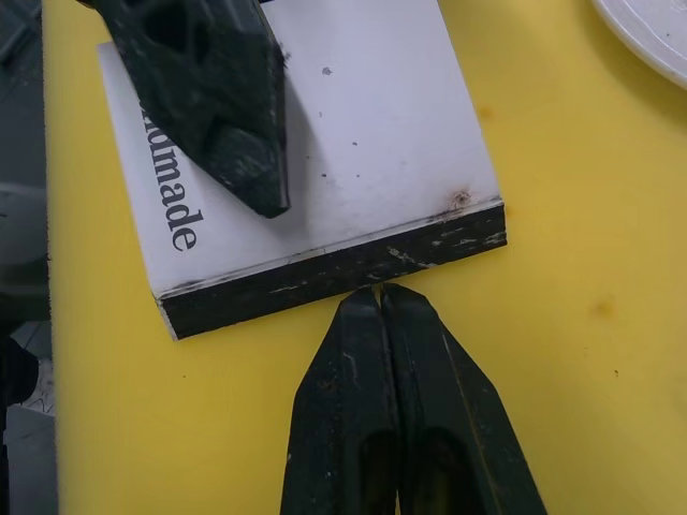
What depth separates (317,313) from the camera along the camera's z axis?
101 millimetres

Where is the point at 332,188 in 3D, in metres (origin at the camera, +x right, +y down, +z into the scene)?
(-0.003, -0.015, 0.096)

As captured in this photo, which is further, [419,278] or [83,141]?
[83,141]

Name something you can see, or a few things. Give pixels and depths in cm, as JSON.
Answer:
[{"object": "white matchbox", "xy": [354, 140], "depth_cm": 9.8}]

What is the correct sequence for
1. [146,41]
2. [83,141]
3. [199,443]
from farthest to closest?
[83,141], [199,443], [146,41]

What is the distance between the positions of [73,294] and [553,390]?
120mm

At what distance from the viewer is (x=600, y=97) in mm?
123

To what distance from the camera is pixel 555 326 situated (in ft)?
0.33

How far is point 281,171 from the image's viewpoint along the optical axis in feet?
0.26

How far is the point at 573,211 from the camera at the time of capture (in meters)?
0.11

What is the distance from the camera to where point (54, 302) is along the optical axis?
107 millimetres

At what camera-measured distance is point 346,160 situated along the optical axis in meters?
0.10

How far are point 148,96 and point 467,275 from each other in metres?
0.08

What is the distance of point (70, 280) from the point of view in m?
0.11

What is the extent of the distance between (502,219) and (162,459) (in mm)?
96

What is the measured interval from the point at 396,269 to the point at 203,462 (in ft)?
0.20

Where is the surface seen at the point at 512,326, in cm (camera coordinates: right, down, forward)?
(4.0, 1.7, 10.0)

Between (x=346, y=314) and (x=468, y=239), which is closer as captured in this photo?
(x=346, y=314)
